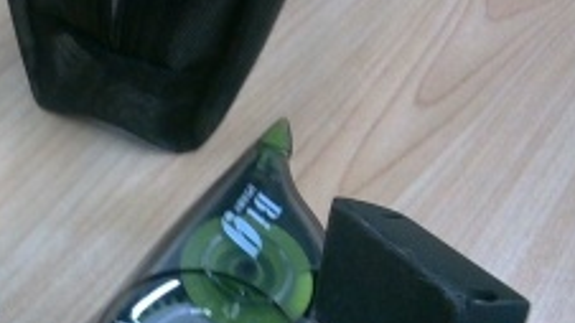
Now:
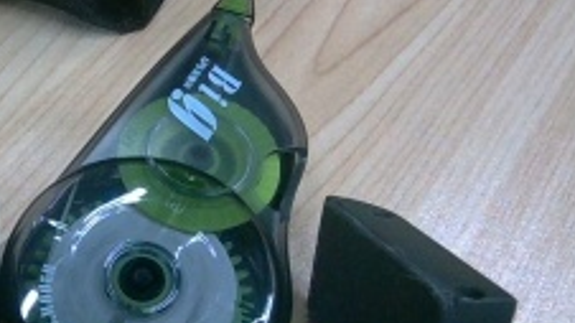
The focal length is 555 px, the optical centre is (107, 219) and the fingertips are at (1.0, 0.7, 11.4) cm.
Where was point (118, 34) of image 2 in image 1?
[175, 153]
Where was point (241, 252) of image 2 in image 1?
out of view
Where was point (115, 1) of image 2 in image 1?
[176, 127]
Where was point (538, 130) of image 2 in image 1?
[526, 257]
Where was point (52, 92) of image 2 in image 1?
[120, 202]
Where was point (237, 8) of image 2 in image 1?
[278, 144]
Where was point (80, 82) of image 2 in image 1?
[143, 194]
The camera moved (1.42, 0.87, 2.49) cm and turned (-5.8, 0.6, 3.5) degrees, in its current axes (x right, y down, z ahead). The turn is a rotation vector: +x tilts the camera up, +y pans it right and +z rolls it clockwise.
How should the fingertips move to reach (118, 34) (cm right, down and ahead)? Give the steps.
In image 1: (175, 153)
Lens distortion: small
Corrected for the turn = (175, 153) rotated by (5.8, -0.6, -3.5) degrees = (164, 91)
Shift in y = 91 - 34 = 57 px
Pixels from centre = 91 - 219 = -128 px
Depth = (focal length · move down - pixels from centre · move ahead) / shift = (555 · 0.87 - (-128) · 2.49) / 57 = (482.85 - (-318.72)) / 57 = 801.57 / 57 = 14.1 cm
Right of the camera = (x - centre x) · depth / focal length = (118 - 107) · 14.1 / 555 = 0.3 cm
Down from the camera = (y - centre y) · depth / focal length = (34 - 219) · 14.1 / 555 = -4.7 cm
From the fingertips = (right, down, depth) - fingertips = (0.3, -4.7, 14.1) - (1.0, 0.7, 11.4) = (-0.7, -5.4, 2.7) cm
Between the fingers? no
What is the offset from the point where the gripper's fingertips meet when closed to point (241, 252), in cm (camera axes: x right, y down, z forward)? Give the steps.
In image 1: out of view, so can't triangulate
Depth by eye ≈ 9.4 cm
Right of the camera = (x - centre x) · depth / focal length = (241 - 107) · 9.4 / 555 = 2.3 cm
Down from the camera = (y - centre y) · depth / focal length = (252 - 219) · 9.4 / 555 = 0.6 cm
From the fingertips = (right, down, depth) - fingertips = (2.3, 0.6, 9.4) - (1.0, 0.7, 11.4) = (1.3, -0.1, -2.0) cm
Between the fingers? yes
